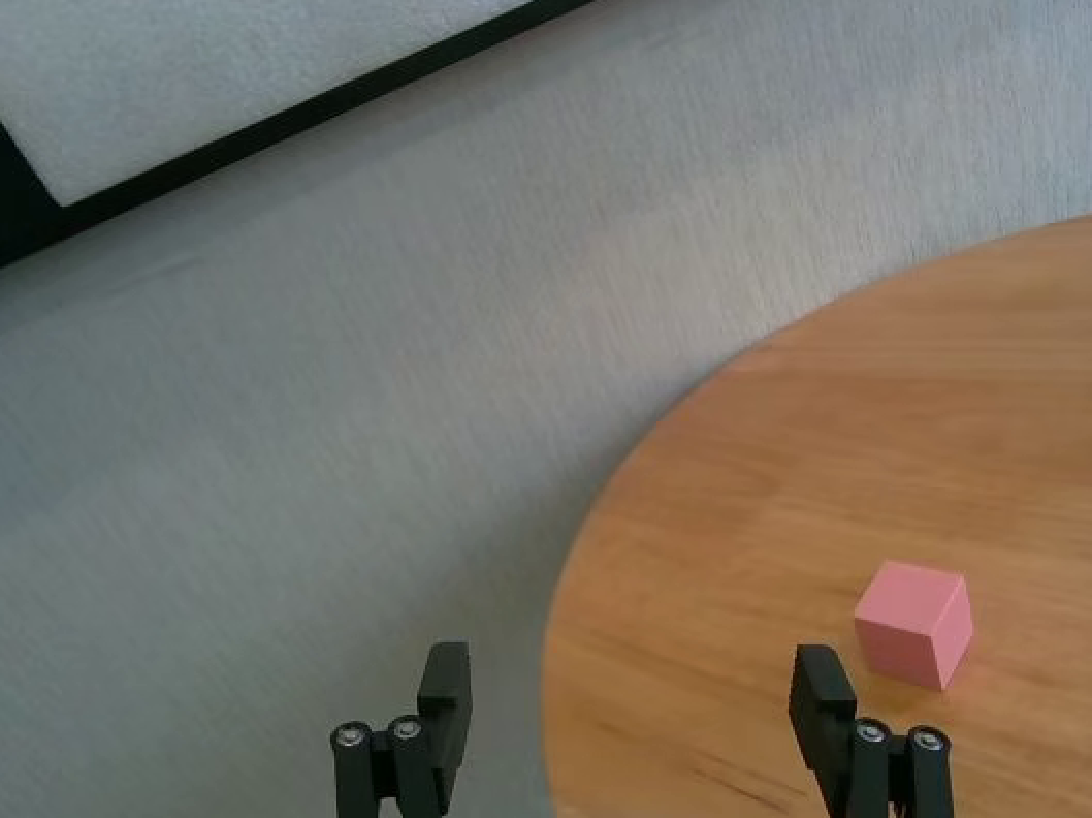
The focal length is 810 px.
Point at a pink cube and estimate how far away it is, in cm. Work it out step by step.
Pixel: (913, 610)
Opposite edges: (857, 605), (969, 639)
Apparent span = sqrt((969 - 857)**2 + (639 - 605)**2) = 117 px
Physical span ~ 4.3 cm
Depth = focal length * physical span / apparent span = 810 * 4.3 / 117 = 29.8 cm
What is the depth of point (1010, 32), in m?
0.54
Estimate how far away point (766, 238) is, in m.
0.54
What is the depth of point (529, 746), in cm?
64.0
